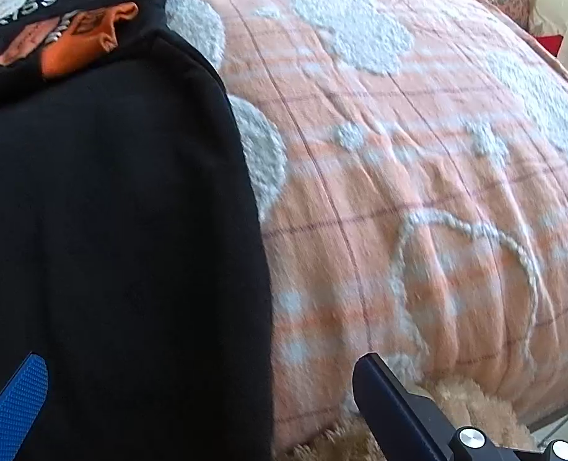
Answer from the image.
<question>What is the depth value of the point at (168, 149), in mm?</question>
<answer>About 167 millimeters.</answer>
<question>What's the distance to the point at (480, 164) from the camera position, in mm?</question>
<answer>About 188 millimeters.</answer>
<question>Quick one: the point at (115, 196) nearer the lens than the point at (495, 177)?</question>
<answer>Yes.</answer>
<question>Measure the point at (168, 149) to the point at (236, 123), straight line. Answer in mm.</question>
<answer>About 40 millimeters.</answer>
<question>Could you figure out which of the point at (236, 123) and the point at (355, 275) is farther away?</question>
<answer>The point at (236, 123).</answer>
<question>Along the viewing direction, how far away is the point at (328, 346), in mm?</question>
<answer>About 142 millimeters.</answer>
